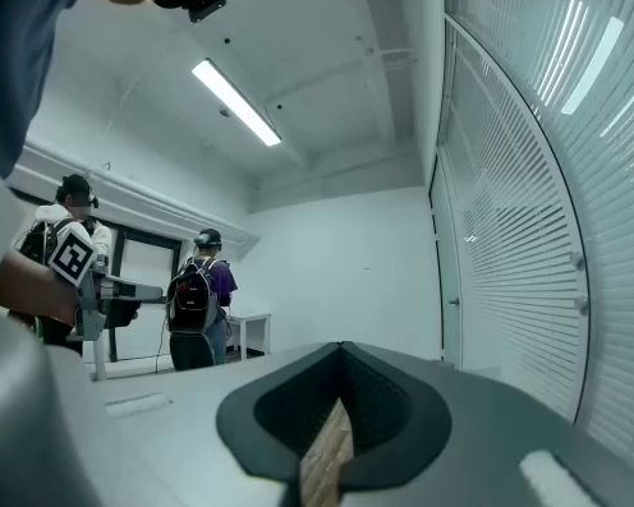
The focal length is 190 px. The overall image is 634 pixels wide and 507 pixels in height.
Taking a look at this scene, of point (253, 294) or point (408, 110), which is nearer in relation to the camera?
point (408, 110)

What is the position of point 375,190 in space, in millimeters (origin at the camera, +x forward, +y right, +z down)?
(2568, 815, -894)

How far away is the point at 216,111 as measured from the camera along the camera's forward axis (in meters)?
2.142

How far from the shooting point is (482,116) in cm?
55.4

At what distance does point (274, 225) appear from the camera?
10.770 feet

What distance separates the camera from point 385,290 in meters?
2.280

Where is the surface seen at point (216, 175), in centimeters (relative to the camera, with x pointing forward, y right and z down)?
(298.8, -172.0, -129.5)

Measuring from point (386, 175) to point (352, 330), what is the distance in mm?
2203

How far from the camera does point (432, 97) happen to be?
3.477 ft

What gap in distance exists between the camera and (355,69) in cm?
151.4

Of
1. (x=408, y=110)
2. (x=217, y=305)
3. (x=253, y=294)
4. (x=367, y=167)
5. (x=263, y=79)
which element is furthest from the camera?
(x=253, y=294)

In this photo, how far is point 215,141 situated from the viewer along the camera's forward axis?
2652 millimetres

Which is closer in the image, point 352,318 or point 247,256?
point 352,318

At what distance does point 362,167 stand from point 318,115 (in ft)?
3.281

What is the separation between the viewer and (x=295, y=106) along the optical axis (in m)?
2.170

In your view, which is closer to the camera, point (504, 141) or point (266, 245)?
point (504, 141)

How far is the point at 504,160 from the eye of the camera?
0.489 metres

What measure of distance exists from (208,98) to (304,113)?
1.287 metres

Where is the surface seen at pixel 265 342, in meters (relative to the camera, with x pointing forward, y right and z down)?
(2.892, -0.835, 1.407)

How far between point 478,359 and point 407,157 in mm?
2626

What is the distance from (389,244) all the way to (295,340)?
1902mm

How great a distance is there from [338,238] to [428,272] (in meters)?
1.294

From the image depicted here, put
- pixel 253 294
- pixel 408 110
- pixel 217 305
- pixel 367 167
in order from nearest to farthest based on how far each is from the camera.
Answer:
1. pixel 217 305
2. pixel 408 110
3. pixel 367 167
4. pixel 253 294
